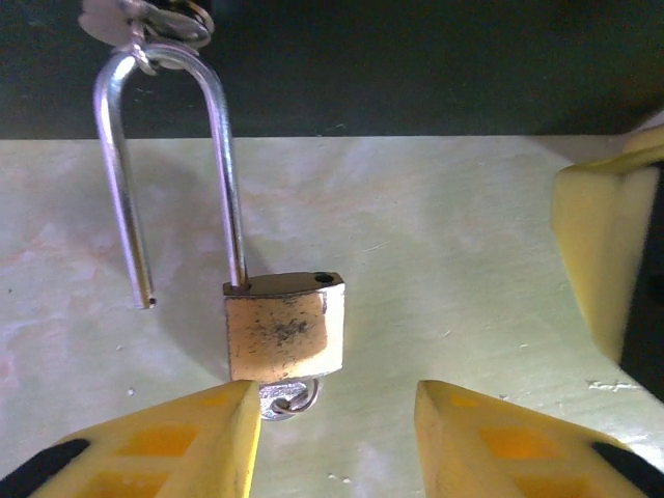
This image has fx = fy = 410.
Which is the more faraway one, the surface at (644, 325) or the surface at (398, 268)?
the surface at (398, 268)
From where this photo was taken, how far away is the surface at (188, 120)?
11.9 cm
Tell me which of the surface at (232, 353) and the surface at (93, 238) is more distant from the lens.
the surface at (93, 238)
